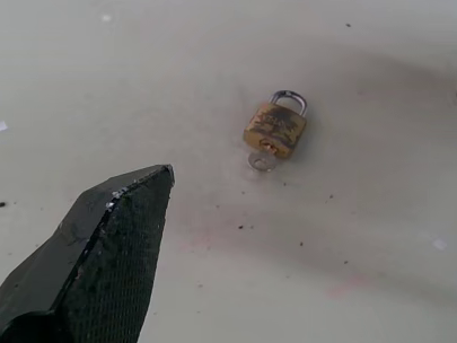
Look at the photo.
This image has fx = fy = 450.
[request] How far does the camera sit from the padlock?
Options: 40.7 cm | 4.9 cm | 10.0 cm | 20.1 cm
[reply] 20.1 cm
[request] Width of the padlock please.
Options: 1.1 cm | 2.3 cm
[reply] 2.3 cm
